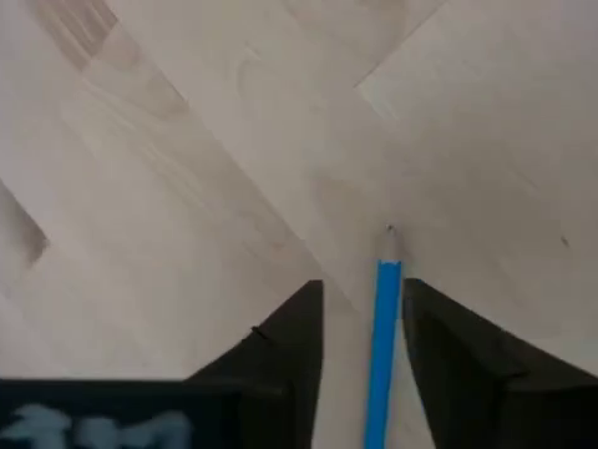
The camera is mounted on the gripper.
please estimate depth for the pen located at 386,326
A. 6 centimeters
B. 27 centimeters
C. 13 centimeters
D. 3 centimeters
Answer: C
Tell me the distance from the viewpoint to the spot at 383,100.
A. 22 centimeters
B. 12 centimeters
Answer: B
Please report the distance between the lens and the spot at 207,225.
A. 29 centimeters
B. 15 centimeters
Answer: B
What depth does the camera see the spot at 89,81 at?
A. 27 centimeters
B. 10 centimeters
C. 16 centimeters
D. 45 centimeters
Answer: C
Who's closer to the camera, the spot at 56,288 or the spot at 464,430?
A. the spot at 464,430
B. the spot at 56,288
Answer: A
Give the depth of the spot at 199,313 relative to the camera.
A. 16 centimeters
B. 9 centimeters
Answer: A
